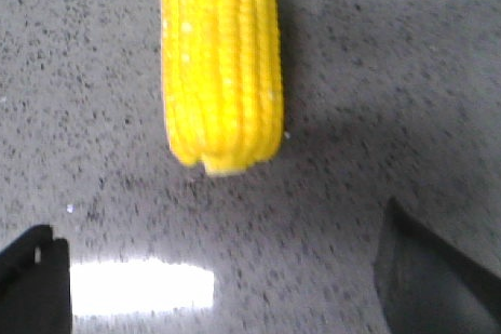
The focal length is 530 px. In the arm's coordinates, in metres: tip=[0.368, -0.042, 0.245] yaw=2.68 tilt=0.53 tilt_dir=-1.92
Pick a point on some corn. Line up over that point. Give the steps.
Corn: at (219, 24)
Going straight down, the gripper lands at: (240, 230)
Gap right in the image ≈ -0.004 m
Gap up in the image ≈ 0.083 m
Image right, in the arm's axes = (cos(yaw), sin(yaw)) = (cos(2.68), sin(2.68)) = (-0.895, 0.445)
Image up, in the arm's axes = (-sin(yaw), cos(yaw)) = (-0.445, -0.895)
Move = gap right · image right + gap up · image up = -0.004 · (-0.895, 0.445) + 0.083 · (-0.445, -0.895) = (-0.033, -0.076) m
Goal = tip + move = (0.368, -0.042) + (-0.033, -0.076) = (0.335, -0.118) m
Length of the move = √((-0.033)² + (-0.076)²) = 0.083 m
Lined up before the move (within 0.02 m)? 0.083 ≥ 0.02, so no
